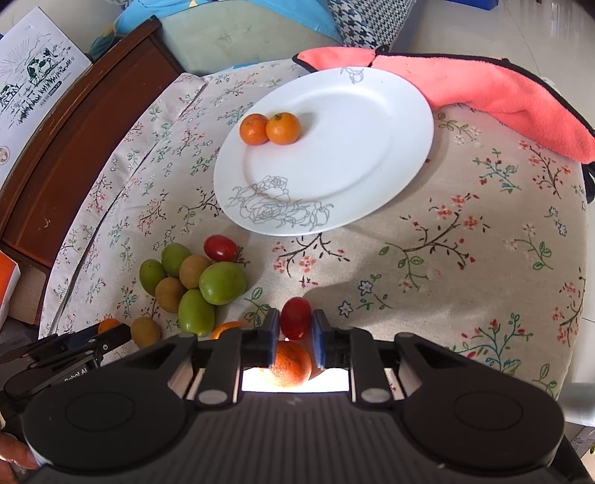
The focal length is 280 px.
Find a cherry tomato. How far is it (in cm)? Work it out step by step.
Position in the image: (295, 318)
Edges: (294, 340), (297, 297)
Size in pixels = √((297 - 294)² + (340 - 297)²) = 43 px
Physical size ≈ 2.3 cm
Distance from the camera = focal length · physical size / size in pixels = 280 · 2.3 / 43 = 15.0 cm
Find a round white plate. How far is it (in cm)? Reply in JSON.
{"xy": [372, 148], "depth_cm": 20.2}
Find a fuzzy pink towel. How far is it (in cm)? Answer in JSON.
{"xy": [483, 93], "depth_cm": 16.1}
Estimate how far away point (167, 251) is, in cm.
21.7
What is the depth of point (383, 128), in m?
0.205
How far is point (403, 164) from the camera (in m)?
0.175
